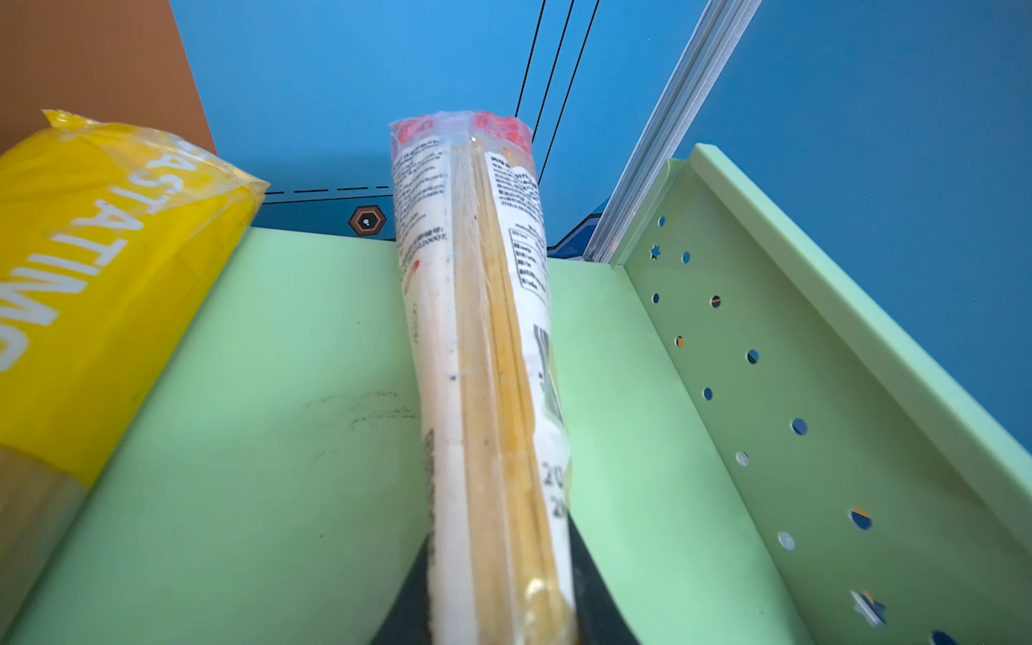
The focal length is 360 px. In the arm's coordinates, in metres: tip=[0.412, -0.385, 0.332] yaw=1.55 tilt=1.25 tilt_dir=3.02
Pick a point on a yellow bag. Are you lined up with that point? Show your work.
Yellow bag: pixel (127, 213)
Spot straight below the gripper: (471, 559)
Gap right in the image ≈ -0.139 m
Gap up in the image ≈ 0.089 m
Image right, in the arm's axes = (cos(yaw), sin(yaw)) = (cos(1.55), sin(1.55)) = (0.021, 1.000)
Image up, in the arm's axes = (-sin(yaw), cos(yaw)) = (-1.000, 0.021)
Move = gap right × image right + gap up × image up = -0.139 × (0.021, 1.000) + 0.089 × (-1.000, 0.021) = (-0.092, -0.137) m
Target = tip + move = (0.412, -0.385) + (-0.092, -0.137) = (0.320, -0.522) m
Distance to move = √((-0.092)² + (-0.137)²) = 0.165 m
Lined up (within 0.02 m)? 0.165 ≥ 0.02, so no
